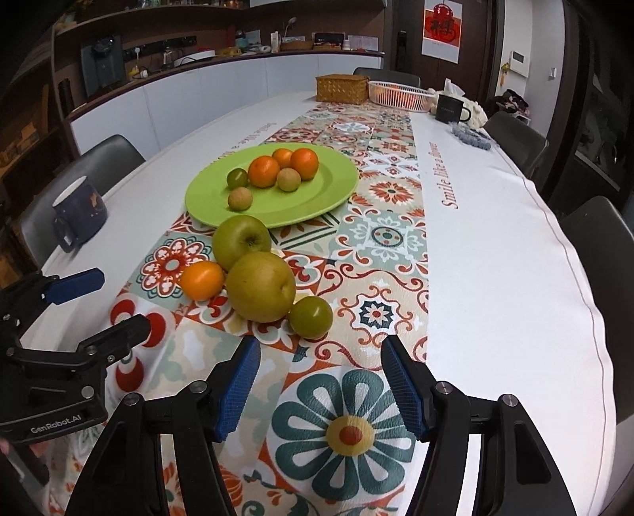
Operator: I'd like to know the width of the small green fruit at (311, 316).
Robot: ~3.0 cm
Operator: Using depth, how far is the white basket at (400, 95) from the black mug at (450, 108)?
Robot: ~17.4 cm
Operator: As seen in the photo, which lies farther from the camera: the green apple at (242, 242) or the black mug at (450, 108)?
Robot: the black mug
Operator: I want the one farther from the camera, the green plate at (329, 199) or the small green fruit at (311, 316).
Robot: the green plate
Operator: If you measured from the camera, would the yellow-green pear at (262, 292) or the white basket at (400, 95) be closer?
Robot: the yellow-green pear
